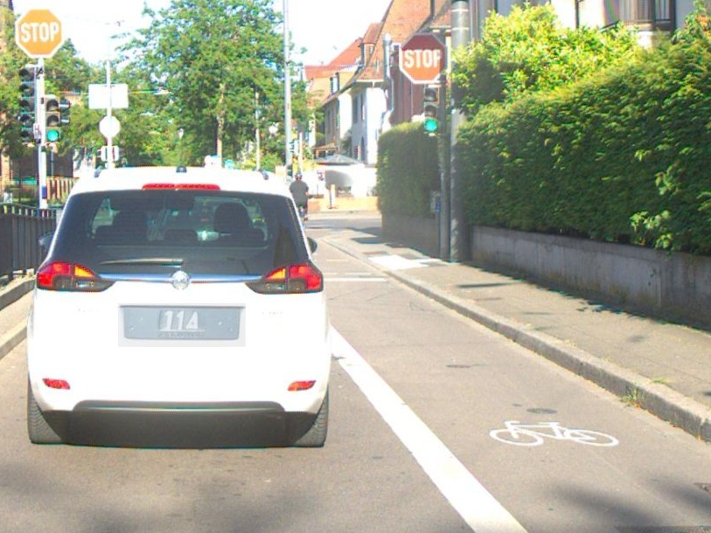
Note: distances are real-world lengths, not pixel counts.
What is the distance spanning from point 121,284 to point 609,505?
2727mm

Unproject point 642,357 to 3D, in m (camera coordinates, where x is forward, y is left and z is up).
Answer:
(11.92, -2.34, -0.71)

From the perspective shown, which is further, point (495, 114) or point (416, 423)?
point (495, 114)

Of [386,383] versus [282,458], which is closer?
[282,458]

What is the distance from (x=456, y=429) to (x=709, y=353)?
3.55 m

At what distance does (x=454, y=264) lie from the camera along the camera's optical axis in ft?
79.3

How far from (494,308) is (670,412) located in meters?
6.48

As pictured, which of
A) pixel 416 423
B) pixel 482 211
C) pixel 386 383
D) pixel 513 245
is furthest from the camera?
pixel 482 211

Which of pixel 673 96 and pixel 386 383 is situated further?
pixel 673 96

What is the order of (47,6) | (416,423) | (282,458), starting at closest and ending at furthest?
(282,458) < (416,423) < (47,6)

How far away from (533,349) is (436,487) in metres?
6.38

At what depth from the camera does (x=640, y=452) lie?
28.7ft

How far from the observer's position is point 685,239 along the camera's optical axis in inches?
552

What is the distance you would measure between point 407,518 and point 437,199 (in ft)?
72.2

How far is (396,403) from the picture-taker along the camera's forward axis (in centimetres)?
1037

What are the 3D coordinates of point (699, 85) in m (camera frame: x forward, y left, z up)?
(13.46, -3.20, 1.62)

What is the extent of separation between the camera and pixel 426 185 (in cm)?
3035

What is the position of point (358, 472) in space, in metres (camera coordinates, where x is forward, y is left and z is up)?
(7.89, -0.01, -1.08)

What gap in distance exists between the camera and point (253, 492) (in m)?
7.37

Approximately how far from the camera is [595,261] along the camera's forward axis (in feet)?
58.5

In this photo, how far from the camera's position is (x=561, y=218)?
1914 cm

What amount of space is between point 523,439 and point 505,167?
13214 millimetres

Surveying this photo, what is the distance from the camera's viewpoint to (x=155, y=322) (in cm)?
783
